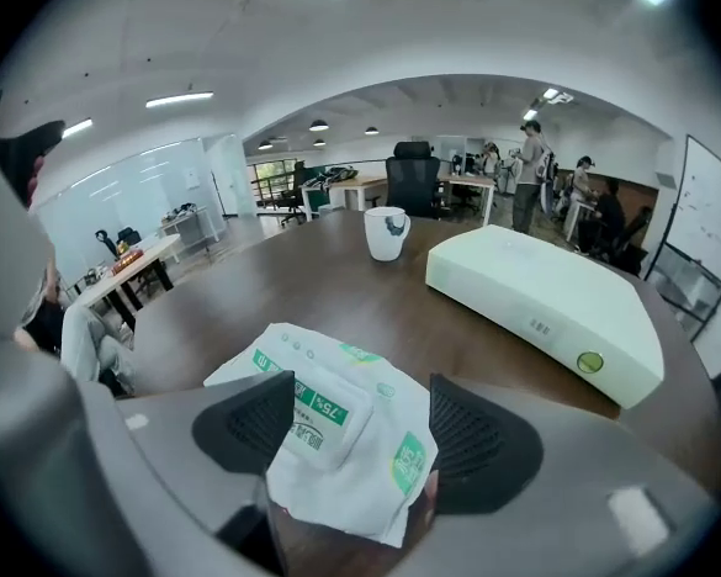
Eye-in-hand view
The depth of the pack at (325, 433) is 11 centimetres.
When the spot at (318, 270) and the lid at (319, 408) are compared by camera distance, the farther is the spot at (318, 270).
Measured point to point, the lid at (319, 408) and the pack at (325, 433) are 2 centimetres apart.
From the lens, the spot at (207, 183) is about 338 centimetres away.
From the spot at (228, 205) to the spot at (207, 183) it is 168 centimetres.
In terms of distance to the camera, between the spot at (213, 311) and the spot at (277, 260) the larger belongs to the spot at (277, 260).
